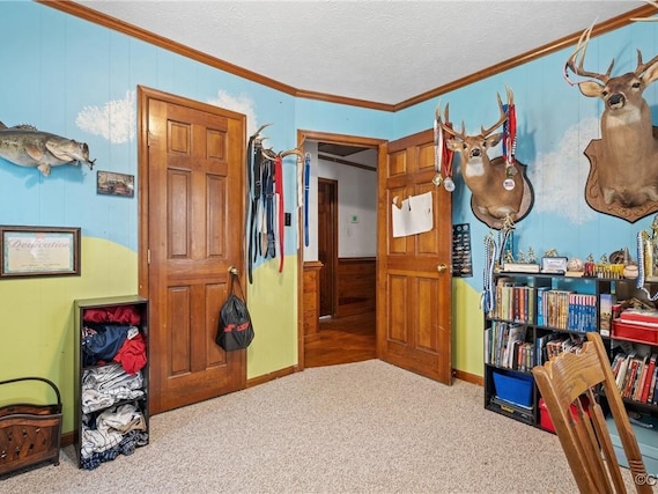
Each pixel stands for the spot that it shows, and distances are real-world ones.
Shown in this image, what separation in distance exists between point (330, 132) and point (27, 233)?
247cm

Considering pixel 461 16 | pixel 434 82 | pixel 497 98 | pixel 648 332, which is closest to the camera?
pixel 648 332

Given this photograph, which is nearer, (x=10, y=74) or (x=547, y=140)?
(x=10, y=74)

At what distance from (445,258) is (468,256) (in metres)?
0.25

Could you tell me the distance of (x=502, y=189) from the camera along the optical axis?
2.84m

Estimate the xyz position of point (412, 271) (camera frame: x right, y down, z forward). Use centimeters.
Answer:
(78, 23, 345)

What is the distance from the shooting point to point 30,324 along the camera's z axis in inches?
84.7

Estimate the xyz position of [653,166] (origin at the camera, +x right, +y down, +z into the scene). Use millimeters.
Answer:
(1859, -463, 2094)

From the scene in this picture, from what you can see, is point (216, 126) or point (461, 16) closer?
point (461, 16)

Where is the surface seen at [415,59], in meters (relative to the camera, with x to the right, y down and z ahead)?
(0.67, -1.45, 2.88)

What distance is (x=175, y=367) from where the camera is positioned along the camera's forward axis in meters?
2.71

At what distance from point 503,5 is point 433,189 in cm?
140

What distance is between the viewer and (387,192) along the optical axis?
3713mm

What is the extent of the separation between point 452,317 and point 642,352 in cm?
137

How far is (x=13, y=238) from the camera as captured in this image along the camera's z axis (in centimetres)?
209

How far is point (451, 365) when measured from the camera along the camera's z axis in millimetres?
3212

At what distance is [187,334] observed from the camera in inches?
109

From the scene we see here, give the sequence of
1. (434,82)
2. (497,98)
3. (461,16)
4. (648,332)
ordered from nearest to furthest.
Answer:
1. (648,332)
2. (461,16)
3. (497,98)
4. (434,82)

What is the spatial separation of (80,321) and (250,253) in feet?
4.26

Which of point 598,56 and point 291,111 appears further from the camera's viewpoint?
point 291,111

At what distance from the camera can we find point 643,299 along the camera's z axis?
2.15 metres

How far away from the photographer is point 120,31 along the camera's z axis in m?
2.47

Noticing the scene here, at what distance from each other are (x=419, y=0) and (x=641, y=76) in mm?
1276
